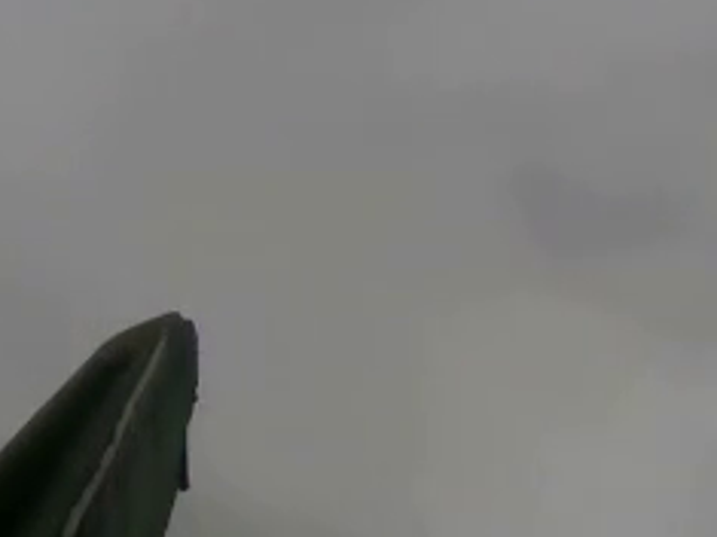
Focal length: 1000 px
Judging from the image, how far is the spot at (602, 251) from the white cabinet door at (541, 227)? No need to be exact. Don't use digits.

fifteen millimetres

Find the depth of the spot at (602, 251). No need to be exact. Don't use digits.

two hundred twenty-five millimetres

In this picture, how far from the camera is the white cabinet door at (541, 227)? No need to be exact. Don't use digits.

two hundred twenty-eight millimetres

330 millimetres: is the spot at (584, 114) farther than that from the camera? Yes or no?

no

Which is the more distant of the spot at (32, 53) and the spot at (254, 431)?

the spot at (254, 431)

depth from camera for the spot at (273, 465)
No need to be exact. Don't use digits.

three hundred fifty-two millimetres

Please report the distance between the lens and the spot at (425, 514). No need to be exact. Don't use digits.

three hundred thirty-six millimetres

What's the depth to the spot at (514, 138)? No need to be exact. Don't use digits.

two hundred fifteen millimetres

